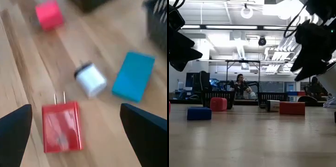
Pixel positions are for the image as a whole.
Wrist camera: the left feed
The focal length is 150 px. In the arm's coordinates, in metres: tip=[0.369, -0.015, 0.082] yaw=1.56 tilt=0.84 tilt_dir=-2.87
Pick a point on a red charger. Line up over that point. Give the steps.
Red charger: pixel (62, 126)
Where the gripper would land: (95, 128)
Offset right in the image ≈ -0.034 m
Offset up in the image ≈ 0.000 m
Image right, in the arm's axes = (cos(yaw), sin(yaw)) = (cos(1.56), sin(1.56)) = (0.011, 1.000)
Image up, in the arm's axes = (-sin(yaw), cos(yaw)) = (-1.000, 0.011)
Move = offset right × image right + offset up × image up = -0.034 × (0.011, 1.000) + 0.000 × (-1.000, 0.011) = (0.000, -0.034) m
Target = tip + move = (0.369, -0.015) + (0.000, -0.034) = (0.369, -0.049) m
Distance to move = √(0.000² + (-0.034)²) = 0.034 m
Lined up already (within 0.02 m)? 0.034 ≥ 0.02, so no
